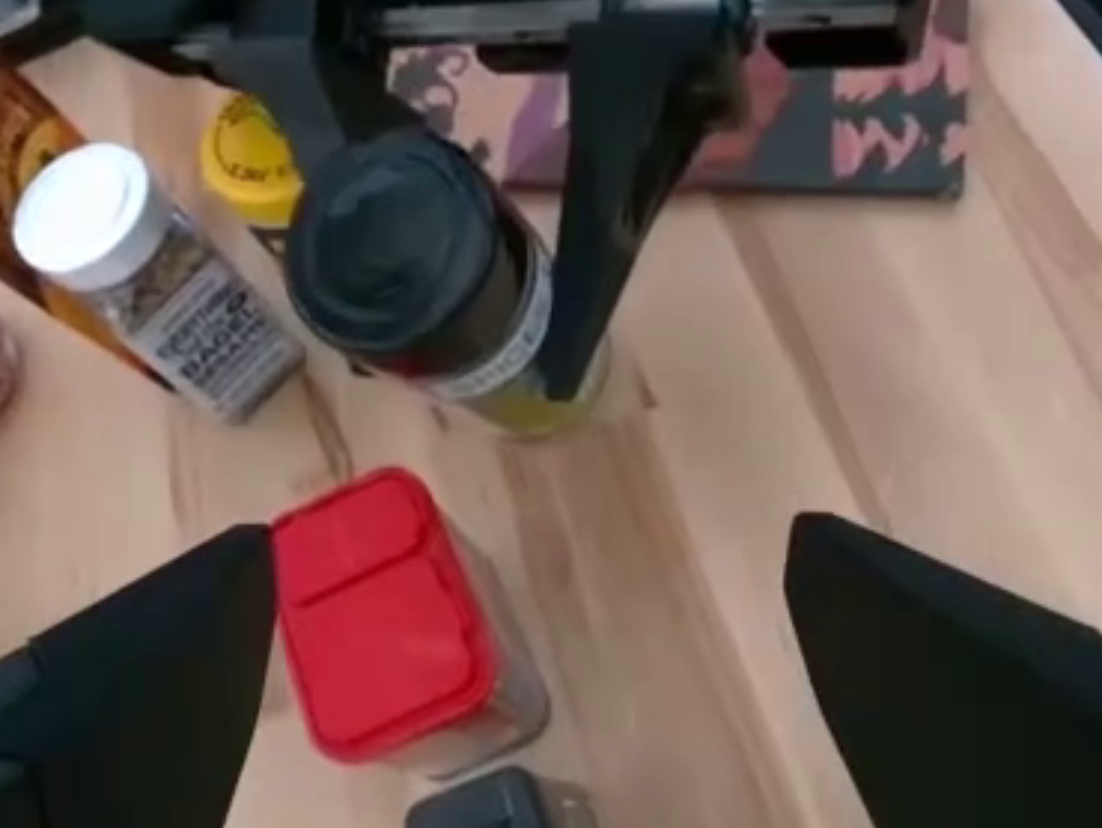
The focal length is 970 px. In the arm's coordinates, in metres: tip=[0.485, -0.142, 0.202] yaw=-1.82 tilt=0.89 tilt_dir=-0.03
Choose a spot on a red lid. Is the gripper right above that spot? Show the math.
Red lid: pixel (382, 623)
Spot straight below the gripper: (680, 786)
Offset right in the image ~ -0.060 m
Offset up in the image ~ 0.028 m
Image right, in the arm's axes = (cos(yaw), sin(yaw)) = (cos(-1.82), sin(-1.82)) = (-0.247, -0.969)
Image up, in the arm's axes = (-sin(yaw), cos(yaw)) = (0.969, -0.247)
Move = offset right * image right + offset up * image up = -0.060 * (-0.247, -0.969) + 0.028 * (0.969, -0.247) = (0.042, 0.051) m
New position = tip + move = (0.485, -0.142) + (0.042, 0.051) = (0.527, -0.091) m
Distance to move = sqrt(0.042**2 + 0.051**2) = 0.066 m
Lined up (within 0.02 m)? 0.066 >= 0.02, so no
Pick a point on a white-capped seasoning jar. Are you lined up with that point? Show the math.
White-capped seasoning jar: pixel (105, 233)
Spot straight below the gripper: (680, 786)
Offset right in the image ~ -0.137 m
Offset up in the image ~ 0.136 m
Image right, in the arm's axes = (cos(yaw), sin(yaw)) = (cos(-1.82), sin(-1.82)) = (-0.247, -0.969)
Image up, in the arm's axes = (-sin(yaw), cos(yaw)) = (0.969, -0.247)
Move = offset right * image right + offset up * image up = -0.137 * (-0.247, -0.969) + 0.136 * (0.969, -0.247) = (0.166, 0.099) m
New position = tip + move = (0.485, -0.142) + (0.166, 0.099) = (0.651, -0.043) m
Distance to move = sqrt(0.166**2 + 0.099**2) = 0.193 m
Lined up (within 0.02 m)? 0.193 >= 0.02, so no
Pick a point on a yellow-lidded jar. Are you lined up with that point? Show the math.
Yellow-lidded jar: pixel (251, 174)
Spot straight below the gripper: (680, 786)
Offset right in the image ~ -0.091 m
Offset up in the image ~ 0.146 m
Image right, in the arm's axes = (cos(yaw), sin(yaw)) = (cos(-1.82), sin(-1.82)) = (-0.247, -0.969)
Image up, in the arm's axes = (-sin(yaw), cos(yaw)) = (0.969, -0.247)
Move = offset right * image right + offset up * image up = -0.091 * (-0.247, -0.969) + 0.146 * (0.969, -0.247) = (0.164, 0.052) m
New position = tip + move = (0.485, -0.142) + (0.164, 0.052) = (0.649, -0.090) m
Distance to move = sqrt(0.164**2 + 0.052**2) = 0.172 m
Lined up (within 0.02 m)? 0.172 >= 0.02, so no
